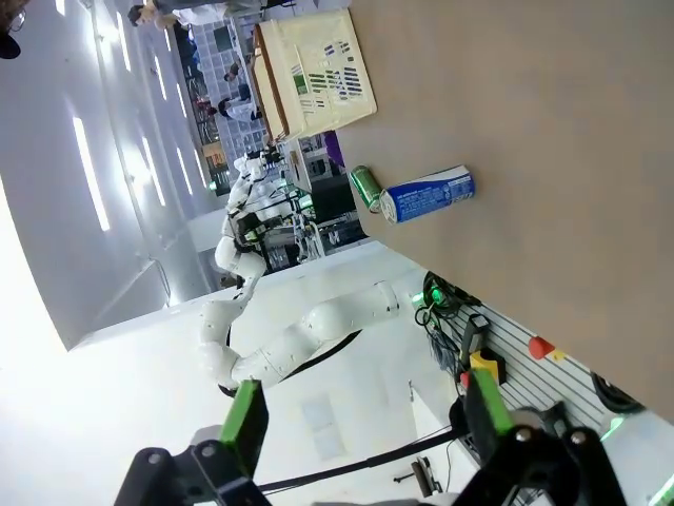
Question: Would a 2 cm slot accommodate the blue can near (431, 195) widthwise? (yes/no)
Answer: No.

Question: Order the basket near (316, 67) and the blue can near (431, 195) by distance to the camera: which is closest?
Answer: The blue can sits closer.

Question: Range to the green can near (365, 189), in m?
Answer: The depth is 0.914 m.

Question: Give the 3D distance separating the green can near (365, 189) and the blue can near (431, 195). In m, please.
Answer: approx 0.423 m

